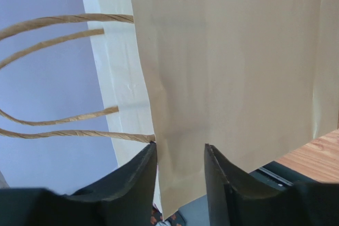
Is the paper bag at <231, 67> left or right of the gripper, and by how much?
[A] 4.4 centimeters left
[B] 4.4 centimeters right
B
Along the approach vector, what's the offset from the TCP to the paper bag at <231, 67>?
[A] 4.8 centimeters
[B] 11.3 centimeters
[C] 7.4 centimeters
C
